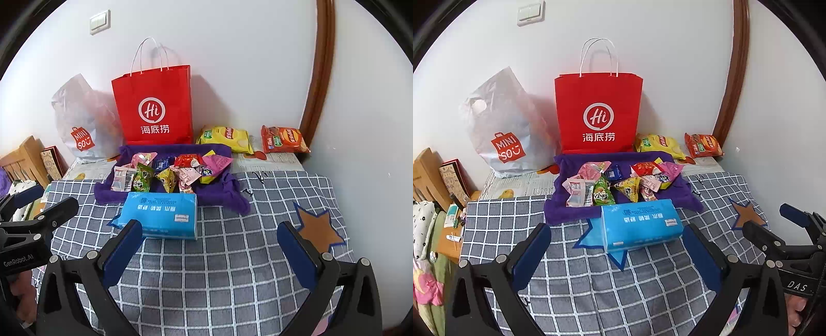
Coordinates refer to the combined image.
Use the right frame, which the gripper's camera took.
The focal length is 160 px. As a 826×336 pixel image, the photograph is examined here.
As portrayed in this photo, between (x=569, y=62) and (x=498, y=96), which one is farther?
(x=569, y=62)

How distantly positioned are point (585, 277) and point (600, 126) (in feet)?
1.253

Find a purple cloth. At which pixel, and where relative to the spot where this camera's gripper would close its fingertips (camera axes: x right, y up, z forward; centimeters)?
(568, 214), offset (-10.5, -4.1, 19.6)

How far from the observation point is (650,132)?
609mm

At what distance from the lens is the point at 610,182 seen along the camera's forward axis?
44.4 centimetres

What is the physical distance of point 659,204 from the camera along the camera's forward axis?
0.326 meters

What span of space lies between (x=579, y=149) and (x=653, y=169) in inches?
9.22

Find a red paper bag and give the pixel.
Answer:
[599,113]

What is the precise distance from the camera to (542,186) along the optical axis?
1.369 feet

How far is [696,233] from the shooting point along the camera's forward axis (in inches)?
3.55

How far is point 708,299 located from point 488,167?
34.82 inches

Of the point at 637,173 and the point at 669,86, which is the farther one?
the point at 669,86

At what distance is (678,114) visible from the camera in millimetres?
579

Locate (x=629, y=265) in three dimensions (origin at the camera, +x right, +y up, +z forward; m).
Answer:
(0.025, -0.169, 0.281)

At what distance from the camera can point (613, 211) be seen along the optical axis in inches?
12.04

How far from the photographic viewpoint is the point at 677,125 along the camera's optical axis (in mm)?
609

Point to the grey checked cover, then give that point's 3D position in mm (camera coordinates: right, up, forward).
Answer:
[593,284], at (-42, -193, 245)

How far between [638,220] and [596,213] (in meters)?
0.101

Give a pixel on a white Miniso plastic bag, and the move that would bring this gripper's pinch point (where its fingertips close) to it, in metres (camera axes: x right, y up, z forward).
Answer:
(503, 129), offset (-0.291, 0.165, 0.188)

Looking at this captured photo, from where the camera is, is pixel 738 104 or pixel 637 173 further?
pixel 738 104

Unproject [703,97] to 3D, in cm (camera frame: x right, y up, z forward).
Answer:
(36.8, 34.8, 53.6)

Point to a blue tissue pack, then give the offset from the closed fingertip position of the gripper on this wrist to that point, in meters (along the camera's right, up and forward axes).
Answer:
(640, 224), offset (0.045, -0.050, 0.157)

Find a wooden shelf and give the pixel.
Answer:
[426, 176]
